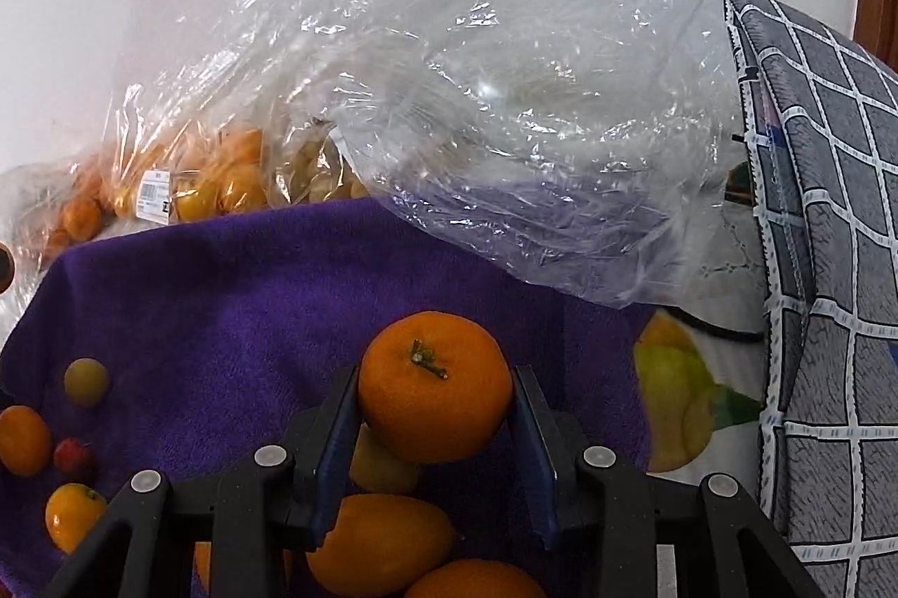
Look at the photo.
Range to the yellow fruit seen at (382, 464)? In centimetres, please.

11.2 centimetres

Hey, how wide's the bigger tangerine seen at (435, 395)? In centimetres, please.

3.9 centimetres

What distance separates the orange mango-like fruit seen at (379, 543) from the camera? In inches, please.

3.6 inches

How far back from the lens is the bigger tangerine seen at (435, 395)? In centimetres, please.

9.8 centimetres

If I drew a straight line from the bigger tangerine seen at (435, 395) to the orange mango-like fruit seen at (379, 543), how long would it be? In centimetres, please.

4.3 centimetres

